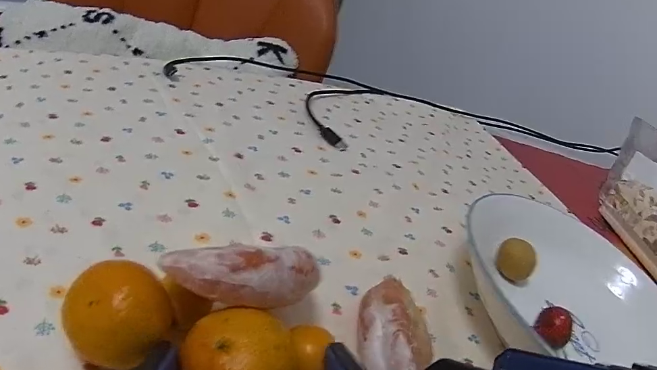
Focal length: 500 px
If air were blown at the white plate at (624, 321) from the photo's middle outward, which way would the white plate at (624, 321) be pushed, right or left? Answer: Right.
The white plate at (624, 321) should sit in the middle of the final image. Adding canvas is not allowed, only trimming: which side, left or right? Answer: Left.
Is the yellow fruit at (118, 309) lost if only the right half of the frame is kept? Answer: Yes.
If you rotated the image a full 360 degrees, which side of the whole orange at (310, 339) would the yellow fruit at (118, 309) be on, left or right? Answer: Left.
